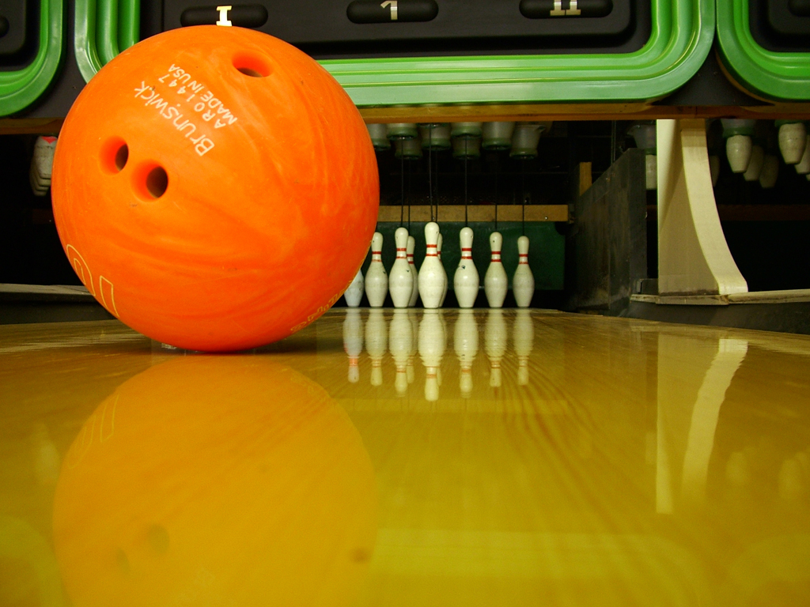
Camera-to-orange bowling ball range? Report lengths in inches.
22.7 inches

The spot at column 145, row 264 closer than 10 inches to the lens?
no

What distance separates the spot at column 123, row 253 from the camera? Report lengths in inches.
23.5 inches

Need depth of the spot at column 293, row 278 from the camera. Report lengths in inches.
24.2 inches

